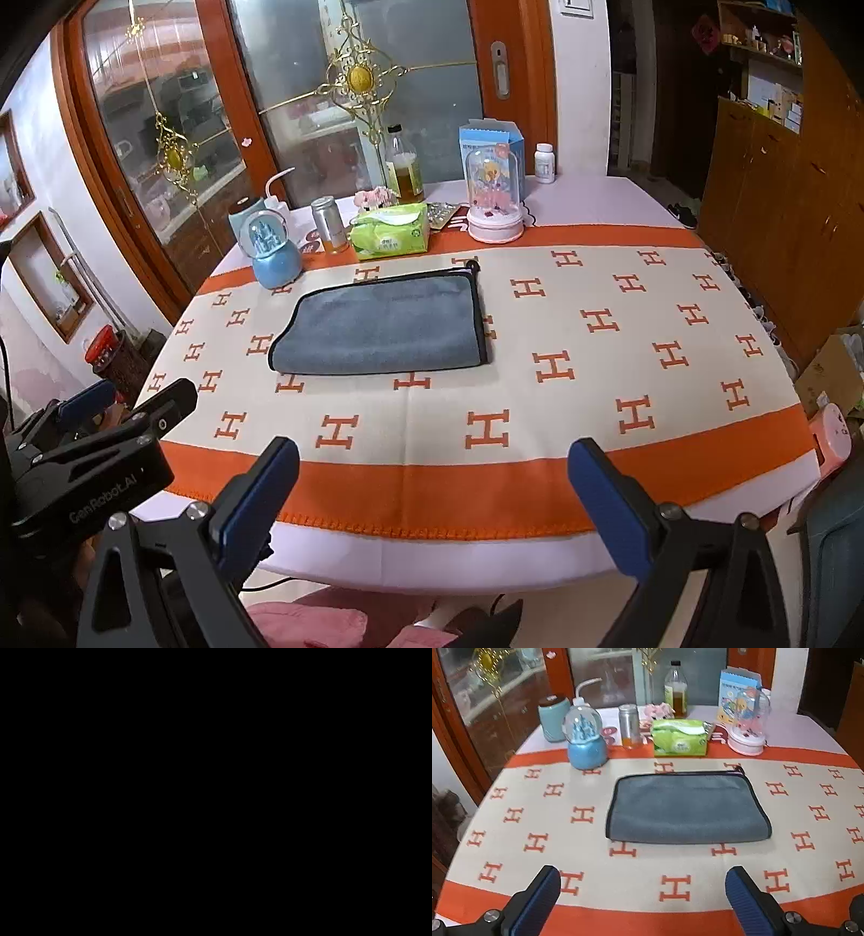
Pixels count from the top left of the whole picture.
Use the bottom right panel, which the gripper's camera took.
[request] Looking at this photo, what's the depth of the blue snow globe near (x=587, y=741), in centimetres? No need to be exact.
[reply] around 52 centimetres
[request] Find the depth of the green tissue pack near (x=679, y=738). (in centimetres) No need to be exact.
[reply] around 54 centimetres
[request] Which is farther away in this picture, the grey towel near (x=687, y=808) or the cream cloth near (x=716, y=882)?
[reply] the grey towel
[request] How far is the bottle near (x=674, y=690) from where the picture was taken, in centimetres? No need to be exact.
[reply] around 66 centimetres
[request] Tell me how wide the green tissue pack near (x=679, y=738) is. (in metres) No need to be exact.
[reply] around 0.14 metres
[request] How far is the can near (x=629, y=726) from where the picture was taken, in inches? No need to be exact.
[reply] around 23 inches
